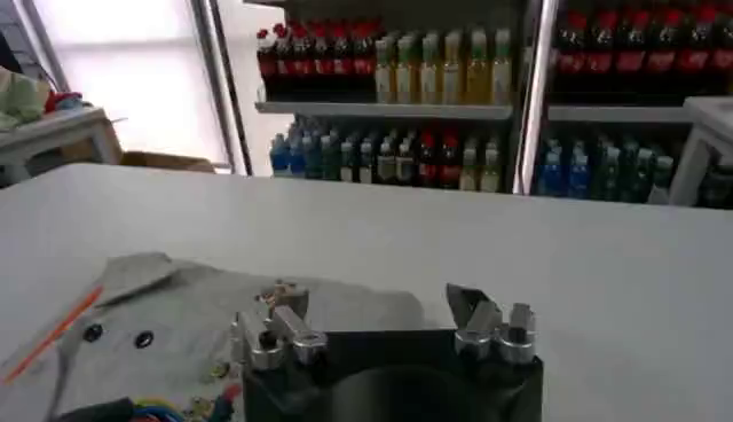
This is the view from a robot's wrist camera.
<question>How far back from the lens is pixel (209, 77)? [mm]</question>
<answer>2074 mm</answer>
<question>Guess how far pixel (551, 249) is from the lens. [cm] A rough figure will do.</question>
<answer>39 cm</answer>
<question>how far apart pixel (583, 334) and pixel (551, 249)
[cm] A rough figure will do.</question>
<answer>12 cm</answer>
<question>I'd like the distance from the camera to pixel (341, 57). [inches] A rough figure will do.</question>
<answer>48 in</answer>
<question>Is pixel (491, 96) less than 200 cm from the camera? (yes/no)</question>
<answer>yes</answer>
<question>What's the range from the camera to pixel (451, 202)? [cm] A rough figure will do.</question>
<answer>49 cm</answer>
